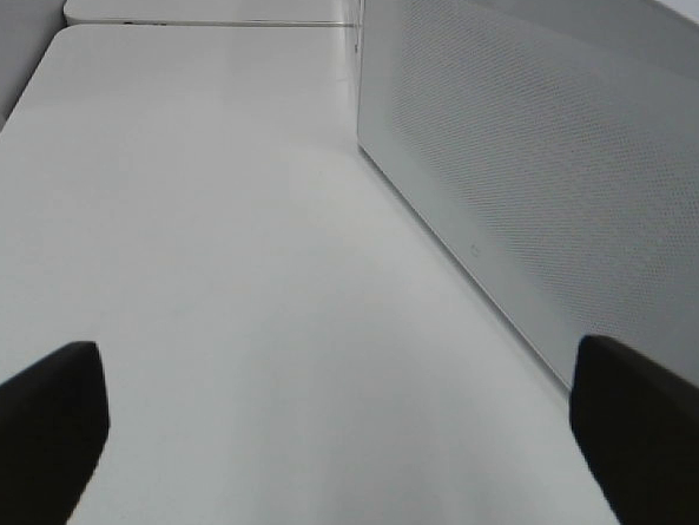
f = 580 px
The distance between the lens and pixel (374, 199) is 51 cm.
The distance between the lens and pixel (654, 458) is 10 cm.
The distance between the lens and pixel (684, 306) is 28 cm.
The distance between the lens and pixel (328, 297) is 45 cm.
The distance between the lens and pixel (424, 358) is 41 cm.
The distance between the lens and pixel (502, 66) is 33 cm.
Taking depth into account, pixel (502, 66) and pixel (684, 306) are 16 cm apart.
